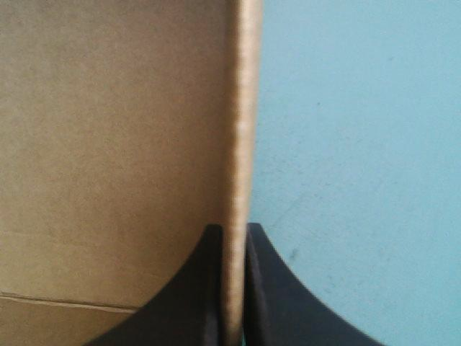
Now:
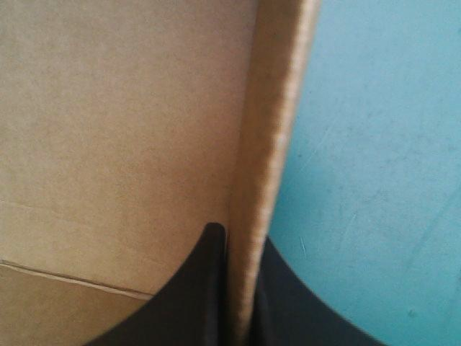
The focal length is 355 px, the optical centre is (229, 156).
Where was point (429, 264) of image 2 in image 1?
[271, 240]
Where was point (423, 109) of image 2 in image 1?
[282, 143]
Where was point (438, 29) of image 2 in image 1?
[297, 99]
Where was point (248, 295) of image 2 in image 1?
on the gripper
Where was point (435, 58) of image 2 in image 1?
[293, 115]
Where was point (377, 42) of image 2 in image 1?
[262, 99]
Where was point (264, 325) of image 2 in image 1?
on the gripper
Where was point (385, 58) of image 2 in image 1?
[265, 108]
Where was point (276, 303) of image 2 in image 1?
on the gripper
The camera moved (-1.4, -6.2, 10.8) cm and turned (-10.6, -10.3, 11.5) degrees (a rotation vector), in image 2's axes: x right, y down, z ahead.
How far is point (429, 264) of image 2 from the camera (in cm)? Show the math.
Same point in image 1: (271, 240)
Lens distortion: small
Without the rotation = (271, 240) rotated by (10.6, 10.3, -11.5) degrees = (346, 158)
Parallax in y = 158 − 264 = -106 px
Pixels from centre = 158 − 156 = 2 px
Depth = (focal length × move down − pixels from centre × move ahead) ÷ parallax = (355 × (-6.2) − 2 × 10.8) ÷ (-106) = (-2201 − 21.6) ÷ (-106) = -2222.6 ÷ (-106) = 21.0 cm
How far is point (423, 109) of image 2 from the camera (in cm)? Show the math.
Same point in image 1: (282, 143)
Lens distortion: small
Without the rotation = (282, 143) rotated by (10.6, 10.3, -11.5) degrees = (341, 56)
Parallax in x = 341 − 423 = -82 px
Pixels from centre = 341 − 229 = 112 px
Depth = (focal length × move right − pixels from centre × move ahead) ÷ parallax = (355 × (-1.4) − 112 × 10.8) ÷ (-82) = (-497 − 1209.6) ÷ (-82) = -1706.6 ÷ (-82) = 20.8 cm
